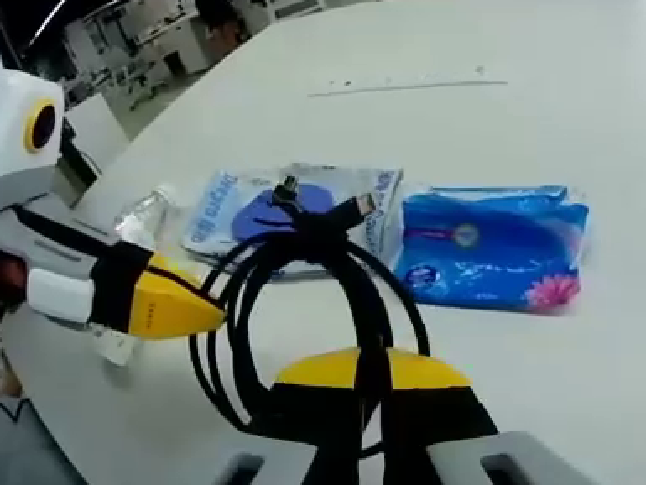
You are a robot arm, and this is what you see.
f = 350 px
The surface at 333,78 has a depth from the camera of 0.529 metres.
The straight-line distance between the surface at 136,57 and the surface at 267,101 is 4.970 metres.
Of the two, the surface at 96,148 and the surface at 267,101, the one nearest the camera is the surface at 267,101.
